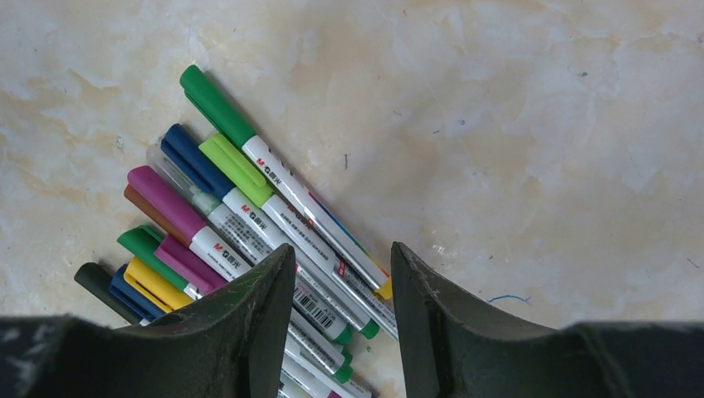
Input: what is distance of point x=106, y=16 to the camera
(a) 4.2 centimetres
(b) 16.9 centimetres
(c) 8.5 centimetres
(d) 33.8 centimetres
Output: b
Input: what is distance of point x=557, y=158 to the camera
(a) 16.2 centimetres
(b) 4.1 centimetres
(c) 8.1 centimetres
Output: a
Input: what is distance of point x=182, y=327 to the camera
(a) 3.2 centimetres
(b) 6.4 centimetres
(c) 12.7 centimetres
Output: b
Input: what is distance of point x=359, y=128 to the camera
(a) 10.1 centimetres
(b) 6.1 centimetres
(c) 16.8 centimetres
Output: c
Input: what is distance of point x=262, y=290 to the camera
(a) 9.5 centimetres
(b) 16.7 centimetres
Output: a
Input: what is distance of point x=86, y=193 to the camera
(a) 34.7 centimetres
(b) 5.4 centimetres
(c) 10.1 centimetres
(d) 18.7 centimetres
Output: d
